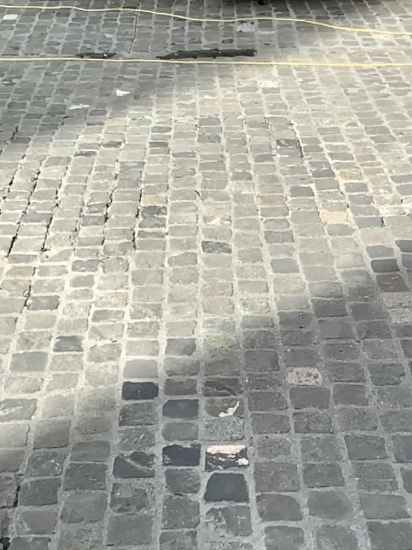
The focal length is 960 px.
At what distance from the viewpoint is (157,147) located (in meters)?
4.08

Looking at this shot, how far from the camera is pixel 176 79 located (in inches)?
196

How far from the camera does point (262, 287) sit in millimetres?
2991

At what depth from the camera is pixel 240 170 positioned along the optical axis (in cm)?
383

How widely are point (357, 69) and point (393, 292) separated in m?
2.35

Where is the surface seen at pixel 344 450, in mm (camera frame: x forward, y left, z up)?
(2272, -330, -419)

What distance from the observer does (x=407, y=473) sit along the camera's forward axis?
2.20 metres

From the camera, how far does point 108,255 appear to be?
3199 mm

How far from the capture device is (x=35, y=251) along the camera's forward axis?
325cm

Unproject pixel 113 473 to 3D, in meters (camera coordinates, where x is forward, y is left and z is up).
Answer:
(2.22, 0.22, -0.46)

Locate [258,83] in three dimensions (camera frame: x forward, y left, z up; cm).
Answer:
(486, -26, 94)

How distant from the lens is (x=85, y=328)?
2803 mm

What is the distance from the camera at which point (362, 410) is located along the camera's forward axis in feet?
7.92

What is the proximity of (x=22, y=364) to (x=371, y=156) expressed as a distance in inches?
74.4
